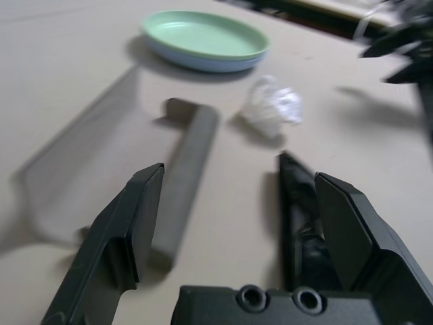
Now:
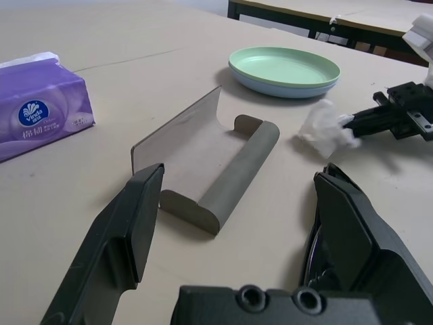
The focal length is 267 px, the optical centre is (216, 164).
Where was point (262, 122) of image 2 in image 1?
[199, 107]
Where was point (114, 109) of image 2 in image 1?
out of view
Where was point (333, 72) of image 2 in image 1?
[261, 42]
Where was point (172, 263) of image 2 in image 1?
out of view
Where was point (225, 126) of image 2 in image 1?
[152, 113]
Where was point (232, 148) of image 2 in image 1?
[167, 142]
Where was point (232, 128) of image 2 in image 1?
[161, 114]
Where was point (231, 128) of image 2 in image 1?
[159, 115]
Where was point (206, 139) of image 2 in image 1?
[131, 134]
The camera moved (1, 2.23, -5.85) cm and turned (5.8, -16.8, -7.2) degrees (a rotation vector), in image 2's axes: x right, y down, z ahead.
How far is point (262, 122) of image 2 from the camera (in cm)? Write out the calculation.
Match in image 1: (199, 107)
Lens distortion: small
Corrected for the turn = (199, 107) rotated by (-5.8, 16.8, 7.2) degrees = (284, 137)
Shift in x = 284 - 262 = 22 px
Pixels from centre = 284 - 216 = 68 px
Depth = (focal length * move right - pixels from centre * move ahead) / shift = (267 * 1 - 68 * (-5.85)) / 22 = (267 - (-397.8)) / 22 = 664.8 / 22 = 30.2 cm
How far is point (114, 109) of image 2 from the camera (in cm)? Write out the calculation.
Match in image 1: out of view, so can't triangulate
Estimated depth ≈ 36.4 cm
